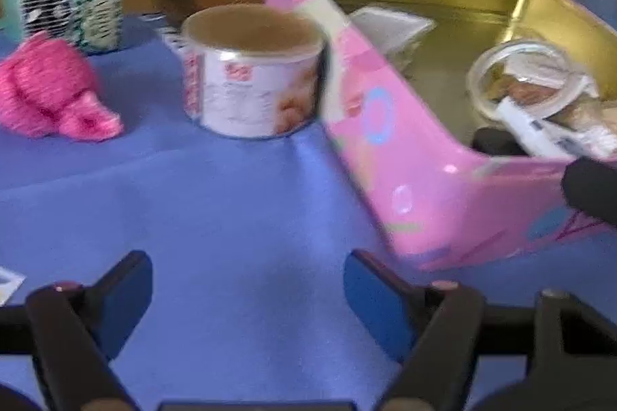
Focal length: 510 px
If an object at the centre and the small patterned box at (71, 13) were listed from left to right, would the small patterned box at (71, 13) be listed before or after the centre object?
=> before
To centre the small patterned box at (71, 13) in the photo, should the camera be panned left or right?
=> left
